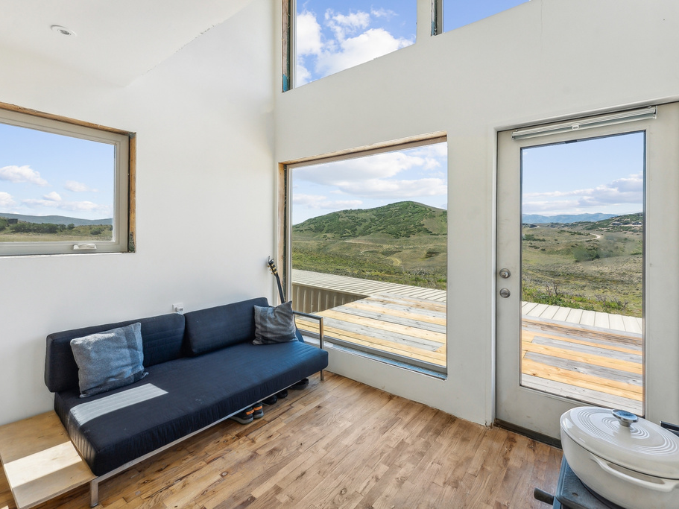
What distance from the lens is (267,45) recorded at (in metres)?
3.67

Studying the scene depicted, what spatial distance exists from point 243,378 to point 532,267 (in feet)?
7.22

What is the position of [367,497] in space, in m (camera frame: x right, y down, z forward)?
(0.14, 1.29, 1.75)

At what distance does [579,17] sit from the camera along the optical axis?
202 centimetres

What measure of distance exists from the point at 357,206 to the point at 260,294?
4.69ft

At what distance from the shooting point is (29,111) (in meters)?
2.15

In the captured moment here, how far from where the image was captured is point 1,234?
2137mm

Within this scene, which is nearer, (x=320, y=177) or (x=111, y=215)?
(x=111, y=215)

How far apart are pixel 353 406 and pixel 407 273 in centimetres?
121

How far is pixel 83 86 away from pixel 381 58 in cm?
230

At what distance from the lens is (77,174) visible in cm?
244

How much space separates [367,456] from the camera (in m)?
2.07

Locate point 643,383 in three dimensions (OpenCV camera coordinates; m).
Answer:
(1.80, 0.76, 1.97)

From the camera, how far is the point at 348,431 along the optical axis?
234 cm

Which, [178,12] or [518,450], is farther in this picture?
[518,450]

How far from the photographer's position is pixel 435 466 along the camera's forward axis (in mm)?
1980

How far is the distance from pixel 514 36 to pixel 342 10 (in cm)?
186

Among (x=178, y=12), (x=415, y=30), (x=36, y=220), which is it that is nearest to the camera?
(x=178, y=12)

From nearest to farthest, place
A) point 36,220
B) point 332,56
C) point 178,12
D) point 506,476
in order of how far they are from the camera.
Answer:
1. point 178,12
2. point 506,476
3. point 36,220
4. point 332,56

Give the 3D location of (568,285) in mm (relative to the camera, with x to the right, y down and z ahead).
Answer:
(1531, 210, 2222)

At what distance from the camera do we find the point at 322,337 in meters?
3.13

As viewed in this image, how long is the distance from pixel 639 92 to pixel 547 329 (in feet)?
4.96

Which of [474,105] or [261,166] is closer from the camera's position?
[474,105]
